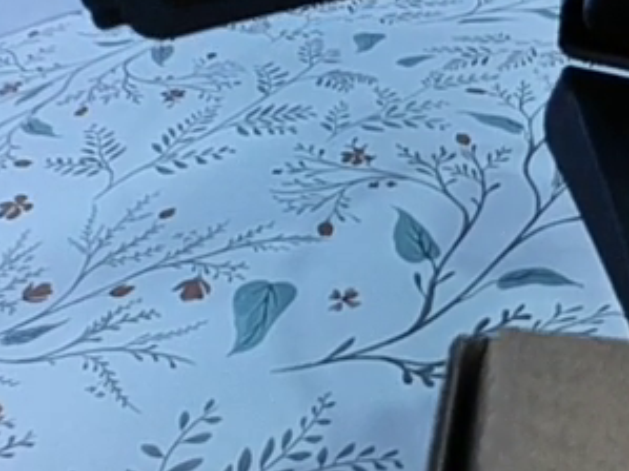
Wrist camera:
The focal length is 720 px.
[INFO] pixel (x=550, y=387) depth from viewpoint: 0.060 m
[INFO] camera range to pixel (x=257, y=314): 0.220 m
[INFO] depth at pixel (x=242, y=80): 0.361 m
[INFO] less depth (pixel (x=356, y=209) vs pixel (x=17, y=322)): pixel (x=17, y=322)
